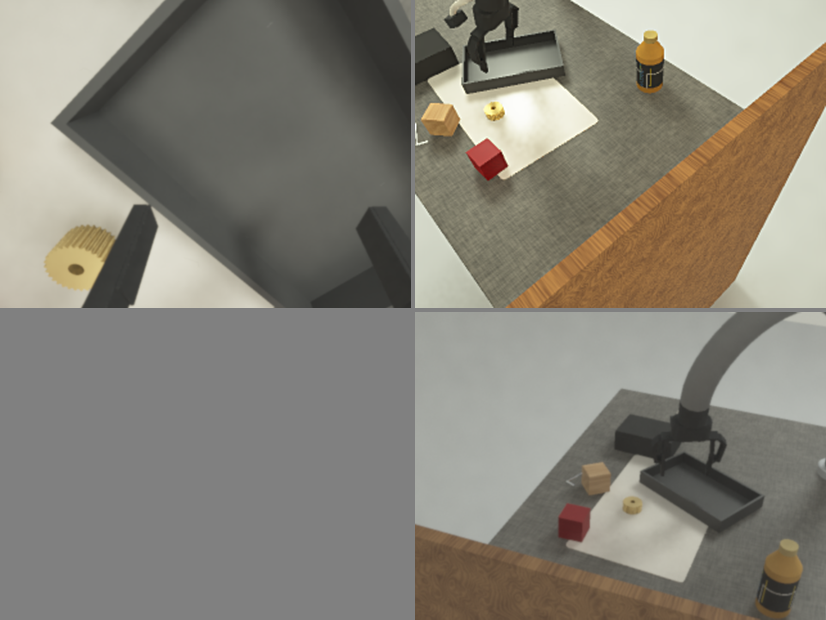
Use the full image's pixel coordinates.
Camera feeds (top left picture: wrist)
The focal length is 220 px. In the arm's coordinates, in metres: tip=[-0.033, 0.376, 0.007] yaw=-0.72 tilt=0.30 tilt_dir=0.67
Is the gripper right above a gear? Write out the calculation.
Gear: pixel (81, 251)
Going straight down, the gripper lands at: (245, 166)
Gap right in the picture ≈ -0.111 m
Gap up in the picture ≈ -0.052 m
Picture right, in the arm's axes = (cos(yaw), sin(yaw)) = (cos(-0.72), sin(-0.72)) = (0.752, -0.659)
Picture up, in the arm's axes = (-sin(yaw), cos(yaw)) = (0.659, 0.752)
Move = gap right × picture right + gap up × picture up = -0.111 × (0.752, -0.659) + (-0.052) × (0.659, 0.752) = (-0.118, 0.034) m
Target = tip + move = (-0.033, 0.376) + (-0.118, 0.034) = (-0.151, 0.410) m
Distance to move = √((-0.118)² + 0.034²) = 0.123 m
Lined up (within 0.02 m)? 0.123 ≥ 0.02, so no
